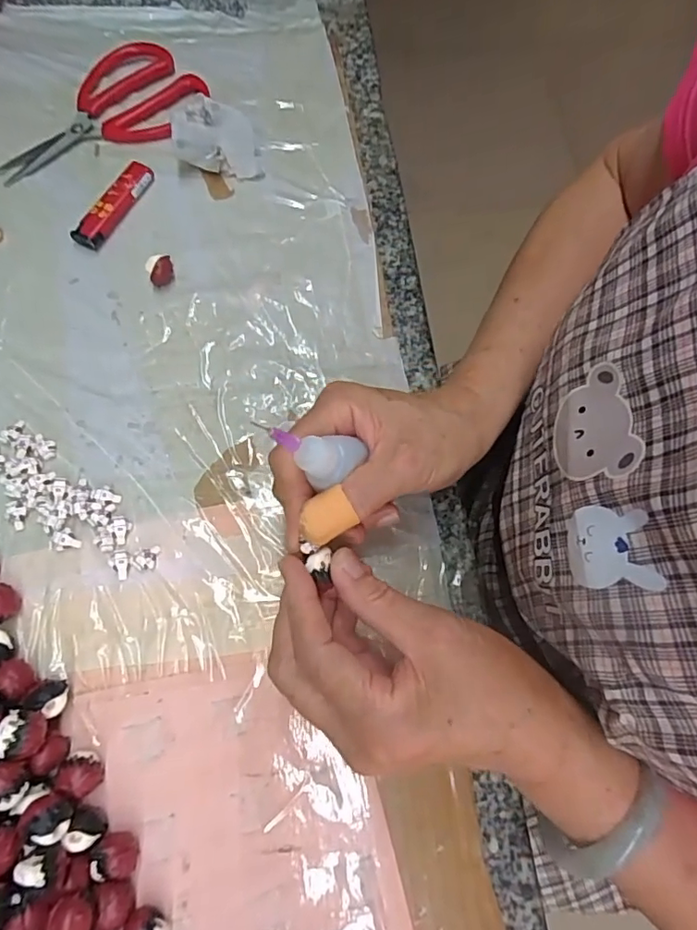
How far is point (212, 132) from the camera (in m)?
0.357
